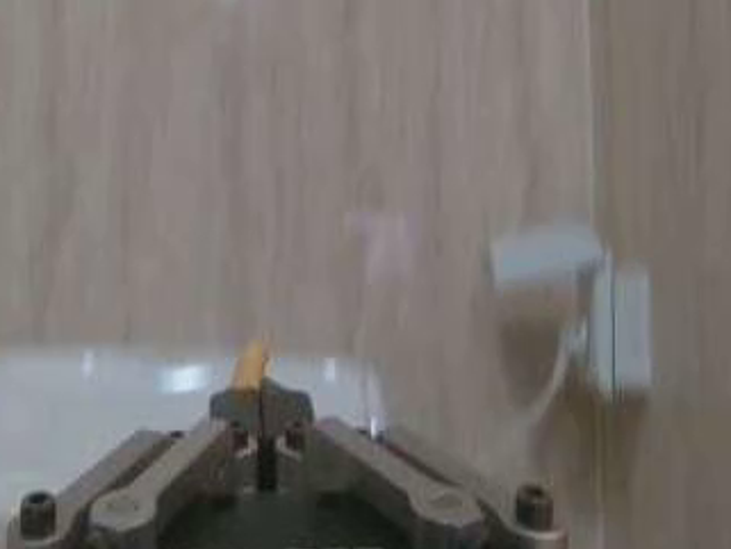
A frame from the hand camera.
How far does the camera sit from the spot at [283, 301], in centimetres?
Maybe 86.5 centimetres.
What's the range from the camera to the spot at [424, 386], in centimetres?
Roughly 87.2 centimetres.
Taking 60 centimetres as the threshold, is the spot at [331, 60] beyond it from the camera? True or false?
true
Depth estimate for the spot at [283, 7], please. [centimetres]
Roughly 89.0 centimetres.
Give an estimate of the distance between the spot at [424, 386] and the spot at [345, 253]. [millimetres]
They're about 143 millimetres apart.
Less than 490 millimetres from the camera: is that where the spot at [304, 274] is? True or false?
false
